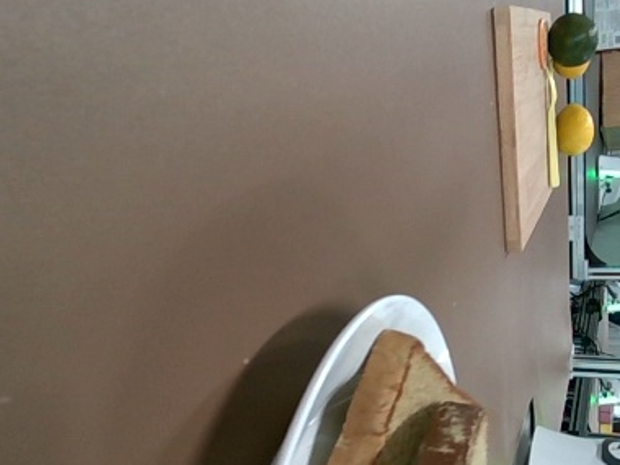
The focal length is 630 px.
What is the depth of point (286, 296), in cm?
23.2
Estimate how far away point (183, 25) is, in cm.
17.7
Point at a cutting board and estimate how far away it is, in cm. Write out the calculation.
Position in the image: (516, 26)
Opposite edges: (522, 8), (522, 248)
Size in the image = 248 - 8 = 240 px
Real size: about 24.6 cm
Distance = focal length * real size / size in the image = 630 * 24.6 / 240 = 64.6 cm
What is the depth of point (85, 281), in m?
0.145
